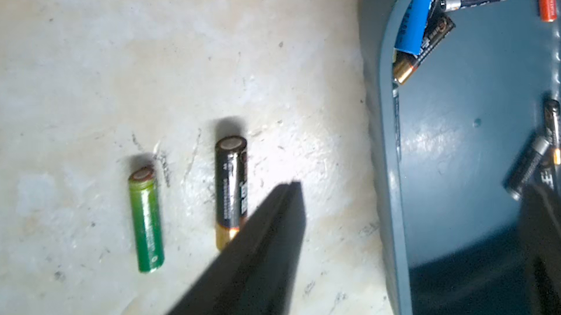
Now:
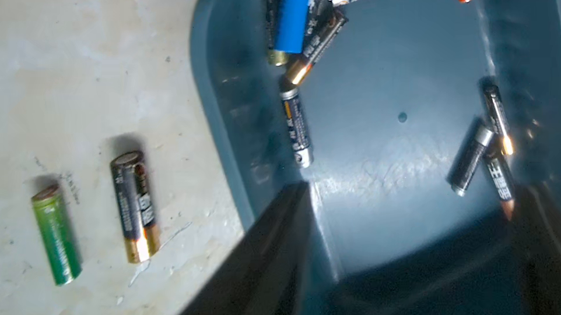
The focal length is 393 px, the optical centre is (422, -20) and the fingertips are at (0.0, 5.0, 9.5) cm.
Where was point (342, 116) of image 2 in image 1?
[429, 116]
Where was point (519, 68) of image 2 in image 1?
out of view
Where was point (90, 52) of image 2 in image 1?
[207, 29]
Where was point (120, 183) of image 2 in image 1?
[226, 169]
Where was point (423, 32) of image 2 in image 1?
[508, 44]
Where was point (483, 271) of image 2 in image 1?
[520, 269]
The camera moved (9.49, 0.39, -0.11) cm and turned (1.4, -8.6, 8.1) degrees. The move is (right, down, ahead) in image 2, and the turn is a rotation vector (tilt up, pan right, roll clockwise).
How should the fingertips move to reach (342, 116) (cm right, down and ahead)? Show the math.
In image 1: (429, 116)
Lens distortion: small
Without the rotation = (429, 116) rotated by (-1.4, 8.6, -8.1) degrees = (509, 123)
Parallax in x = 509 − 342 = 167 px
Pixels from centre = 509 − 422 = 87 px
Depth = (focal length × move right − pixels from centre × move ahead) / parallax = (393 × 9.49 − 87 × (-0.11)) / 167 = (3729.57 − (-9.57)) / 167 = 3739.14 / 167 = 22.4 cm
Right of the camera ≈ -4.5 cm
Down from the camera ≈ 7.3 cm
From the fingertips = (right, down, depth) − fingertips = (-4.5, 7.3, 22.4) − (0.0, 5.0, 9.5) = (-4.5, 2.3, 12.9) cm
Between the fingers? no
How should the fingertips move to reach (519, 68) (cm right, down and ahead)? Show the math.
In image 1: out of view, so can't triangulate
Estimated depth ≈ 23.6 cm
Right of the camera ≈ 5.9 cm
Down from the camera ≈ 5.0 cm
From the fingertips = (right, down, depth) − fingertips = (5.9, 5.0, 23.6) − (0.0, 5.0, 9.5) = (5.9, 0.0, 14.1) cm
Between the fingers? no
